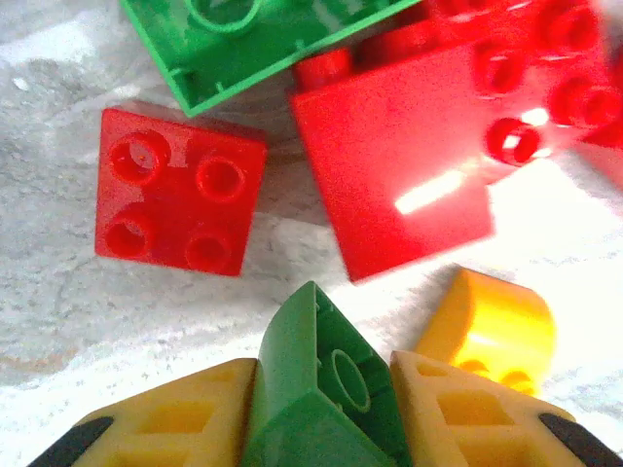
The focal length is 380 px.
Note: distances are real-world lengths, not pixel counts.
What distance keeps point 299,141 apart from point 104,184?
4.5cm

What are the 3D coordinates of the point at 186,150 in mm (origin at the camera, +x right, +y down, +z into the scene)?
(-25, -16, 74)

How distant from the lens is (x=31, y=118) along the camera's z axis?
0.086 meters

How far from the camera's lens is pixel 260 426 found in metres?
0.060

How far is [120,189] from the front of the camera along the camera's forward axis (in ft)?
0.246

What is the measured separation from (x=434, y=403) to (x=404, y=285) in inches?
2.09

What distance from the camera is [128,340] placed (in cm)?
11.2

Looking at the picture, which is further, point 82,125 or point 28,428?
point 28,428

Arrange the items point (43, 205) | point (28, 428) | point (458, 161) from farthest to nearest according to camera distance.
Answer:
point (28, 428)
point (43, 205)
point (458, 161)

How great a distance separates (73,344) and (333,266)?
8.0 cm

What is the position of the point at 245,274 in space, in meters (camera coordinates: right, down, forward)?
(-0.020, 0.012, 0.109)

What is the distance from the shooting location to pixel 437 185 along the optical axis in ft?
0.235

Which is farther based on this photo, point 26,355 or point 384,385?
point 26,355

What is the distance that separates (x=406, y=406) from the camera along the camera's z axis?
68 mm

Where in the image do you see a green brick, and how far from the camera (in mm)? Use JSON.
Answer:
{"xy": [310, 413], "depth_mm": 58}

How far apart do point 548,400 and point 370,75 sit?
150 mm

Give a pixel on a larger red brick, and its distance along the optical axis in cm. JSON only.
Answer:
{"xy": [390, 165], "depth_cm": 6.9}

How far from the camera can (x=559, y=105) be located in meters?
0.081

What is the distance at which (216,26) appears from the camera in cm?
6.5

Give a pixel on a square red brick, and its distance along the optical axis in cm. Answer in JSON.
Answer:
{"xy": [180, 191], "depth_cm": 7.7}
